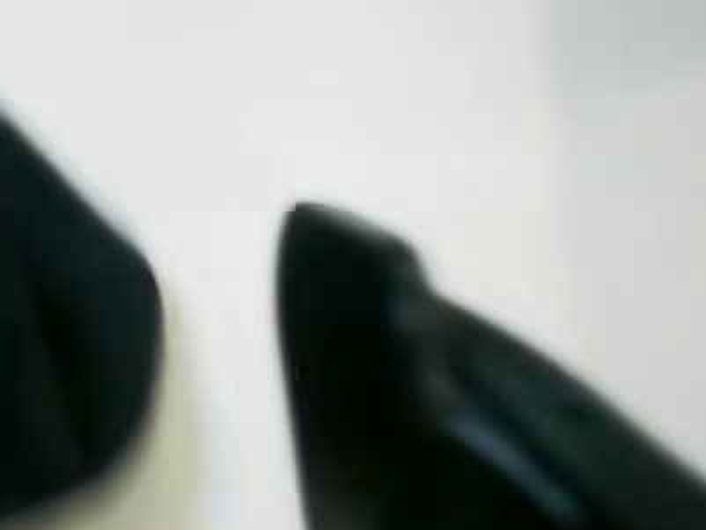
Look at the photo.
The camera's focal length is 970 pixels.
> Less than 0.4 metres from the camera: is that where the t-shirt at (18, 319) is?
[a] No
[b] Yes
b
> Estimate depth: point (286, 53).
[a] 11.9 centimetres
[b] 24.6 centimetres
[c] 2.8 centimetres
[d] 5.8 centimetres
b
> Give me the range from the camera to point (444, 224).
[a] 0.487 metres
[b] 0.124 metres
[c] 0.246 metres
c
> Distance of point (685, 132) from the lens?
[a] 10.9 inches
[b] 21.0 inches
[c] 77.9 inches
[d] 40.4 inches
a
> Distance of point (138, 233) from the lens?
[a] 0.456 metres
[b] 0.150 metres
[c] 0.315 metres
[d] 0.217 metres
d
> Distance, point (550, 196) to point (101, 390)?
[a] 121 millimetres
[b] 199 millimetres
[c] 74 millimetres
a
